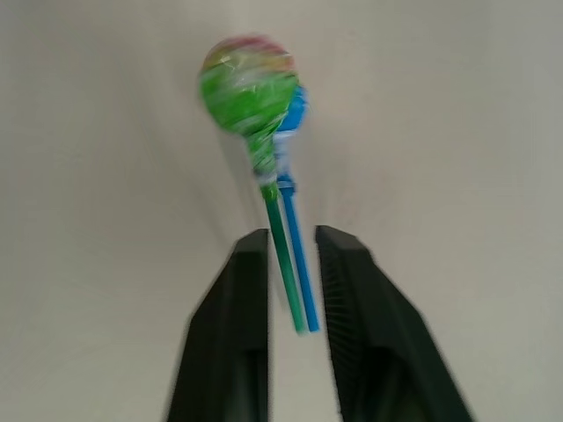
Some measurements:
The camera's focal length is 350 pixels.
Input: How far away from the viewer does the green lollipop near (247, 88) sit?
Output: About 9.9 cm.
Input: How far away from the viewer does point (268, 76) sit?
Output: About 10.0 cm.
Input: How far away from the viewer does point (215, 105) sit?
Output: About 10.1 cm.
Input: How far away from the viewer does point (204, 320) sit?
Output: About 6.9 cm.
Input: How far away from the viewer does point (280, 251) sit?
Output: About 10.6 cm.
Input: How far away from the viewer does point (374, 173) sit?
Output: About 13.1 cm.
